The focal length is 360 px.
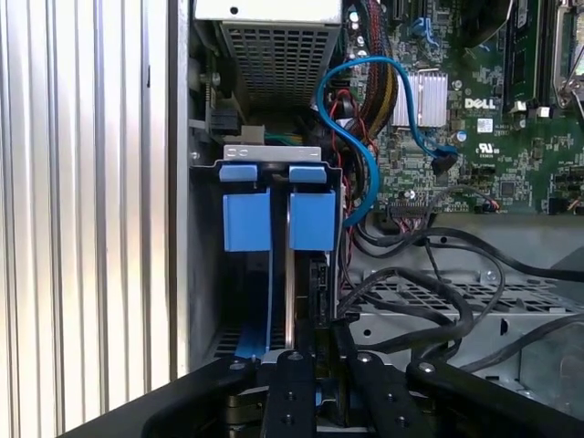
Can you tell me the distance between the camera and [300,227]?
0.543ft

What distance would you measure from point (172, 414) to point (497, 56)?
34.9 cm

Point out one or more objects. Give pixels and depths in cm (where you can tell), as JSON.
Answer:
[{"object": "blue wire", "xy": [372, 174]}, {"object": "blue strip", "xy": [255, 324], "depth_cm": 25.3}]

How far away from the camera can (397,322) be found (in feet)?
0.751

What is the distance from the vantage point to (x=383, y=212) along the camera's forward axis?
0.305m

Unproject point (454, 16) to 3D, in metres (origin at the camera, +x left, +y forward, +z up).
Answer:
(-0.136, 0.296, 0.172)

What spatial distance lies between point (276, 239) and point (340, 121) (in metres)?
0.124

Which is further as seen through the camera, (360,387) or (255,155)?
(255,155)

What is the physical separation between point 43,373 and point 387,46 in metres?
0.381

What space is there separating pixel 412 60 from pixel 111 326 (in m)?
0.344

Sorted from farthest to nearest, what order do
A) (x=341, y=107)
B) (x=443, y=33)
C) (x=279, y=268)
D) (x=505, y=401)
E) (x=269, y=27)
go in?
(x=443, y=33) → (x=341, y=107) → (x=279, y=268) → (x=269, y=27) → (x=505, y=401)

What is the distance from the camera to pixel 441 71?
29.8 cm

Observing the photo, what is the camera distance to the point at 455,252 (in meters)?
0.321

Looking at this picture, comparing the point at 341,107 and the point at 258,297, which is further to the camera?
the point at 258,297

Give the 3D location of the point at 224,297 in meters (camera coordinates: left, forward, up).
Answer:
(0.050, 0.275, -0.056)

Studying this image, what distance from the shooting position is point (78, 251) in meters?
0.312

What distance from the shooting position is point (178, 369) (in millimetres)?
157

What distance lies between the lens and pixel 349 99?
0.268 meters
